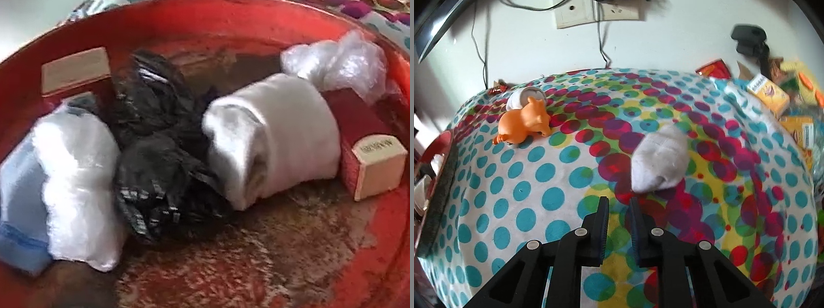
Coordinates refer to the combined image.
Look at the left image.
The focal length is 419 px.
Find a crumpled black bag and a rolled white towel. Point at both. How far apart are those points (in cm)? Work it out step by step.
Crumpled black bag: at (162, 158), depth ≈ 19.8 cm
Rolled white towel: at (271, 143), depth ≈ 19.3 cm
Difference in the image plane ≈ 5.2 cm
Depth difference = 19.8 - 19.3 = 0.5 cm
Distance = √(difference in the image plane² + depth difference²) = √(5.2² + 0.5²) = 5.2 cm
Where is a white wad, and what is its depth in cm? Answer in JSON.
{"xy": [82, 191], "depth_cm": 19.3}
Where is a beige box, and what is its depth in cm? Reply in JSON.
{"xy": [74, 69], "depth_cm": 25.6}
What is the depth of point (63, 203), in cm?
19.0
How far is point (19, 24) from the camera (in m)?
0.612
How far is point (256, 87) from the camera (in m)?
0.211
